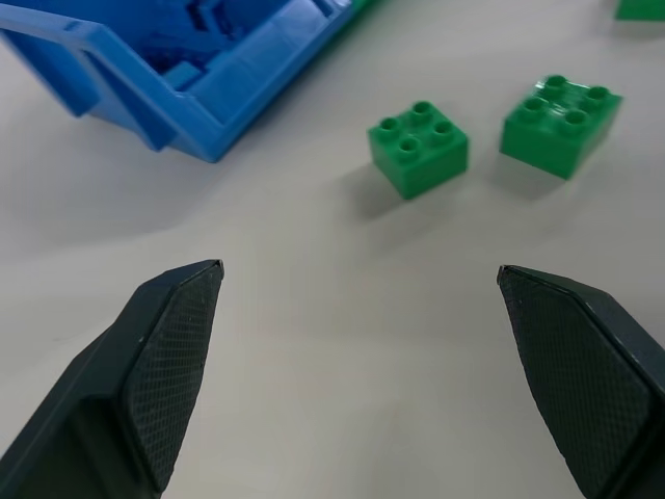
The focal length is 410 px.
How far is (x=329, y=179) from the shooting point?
0.192 m

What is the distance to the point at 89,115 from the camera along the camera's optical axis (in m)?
0.284

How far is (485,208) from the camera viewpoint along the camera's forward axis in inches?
6.32

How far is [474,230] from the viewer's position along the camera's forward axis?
0.156 m

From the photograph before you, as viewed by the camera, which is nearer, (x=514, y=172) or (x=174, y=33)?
(x=514, y=172)

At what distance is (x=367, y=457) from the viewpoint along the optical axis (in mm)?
110

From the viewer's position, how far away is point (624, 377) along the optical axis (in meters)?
0.061

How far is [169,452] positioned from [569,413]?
7.1 cm

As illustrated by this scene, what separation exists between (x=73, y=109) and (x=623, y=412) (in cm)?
29.7

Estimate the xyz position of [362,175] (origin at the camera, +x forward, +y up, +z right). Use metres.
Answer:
(0.188, 0.035, 0.014)

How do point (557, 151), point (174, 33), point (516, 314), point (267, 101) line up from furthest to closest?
point (174, 33), point (267, 101), point (557, 151), point (516, 314)

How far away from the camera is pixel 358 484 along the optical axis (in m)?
0.106

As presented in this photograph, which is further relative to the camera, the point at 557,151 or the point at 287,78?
the point at 287,78

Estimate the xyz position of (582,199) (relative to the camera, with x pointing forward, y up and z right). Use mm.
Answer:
(151, 19, 93)

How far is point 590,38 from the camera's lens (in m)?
0.198

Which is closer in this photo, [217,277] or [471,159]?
[217,277]

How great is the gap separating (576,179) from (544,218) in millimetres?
23

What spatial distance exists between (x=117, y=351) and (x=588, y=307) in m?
0.078

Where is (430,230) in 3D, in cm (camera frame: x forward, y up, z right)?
(16.1, 0.8, 3.9)

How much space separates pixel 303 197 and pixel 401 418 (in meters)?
0.110

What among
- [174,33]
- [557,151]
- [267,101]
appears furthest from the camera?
[174,33]

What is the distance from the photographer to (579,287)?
0.256ft

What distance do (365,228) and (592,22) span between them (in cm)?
16.2
